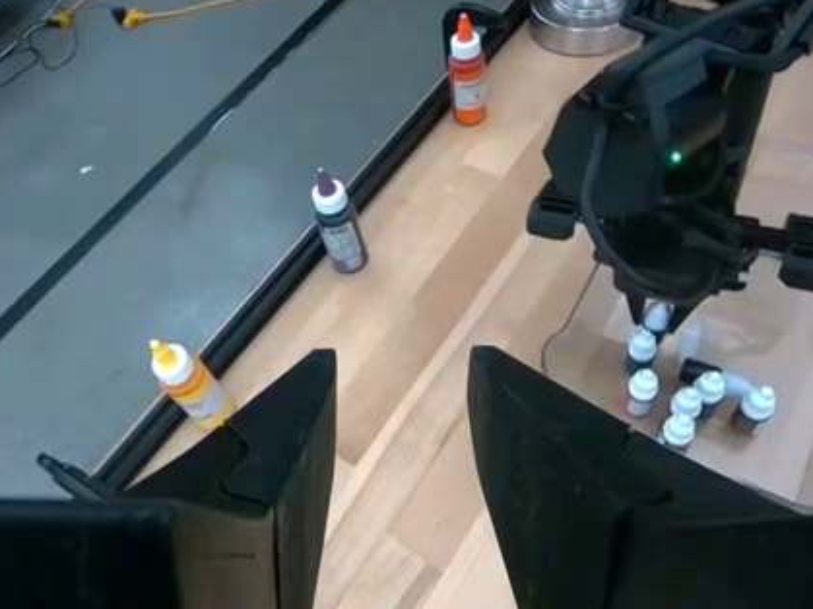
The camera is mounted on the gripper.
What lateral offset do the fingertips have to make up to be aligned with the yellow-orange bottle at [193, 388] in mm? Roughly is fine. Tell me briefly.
Probably 113 millimeters left.
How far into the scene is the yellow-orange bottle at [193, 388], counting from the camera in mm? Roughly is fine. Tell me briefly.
About 467 millimeters.
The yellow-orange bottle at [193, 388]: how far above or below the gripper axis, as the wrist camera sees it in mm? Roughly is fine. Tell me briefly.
It's 186 millimeters down.
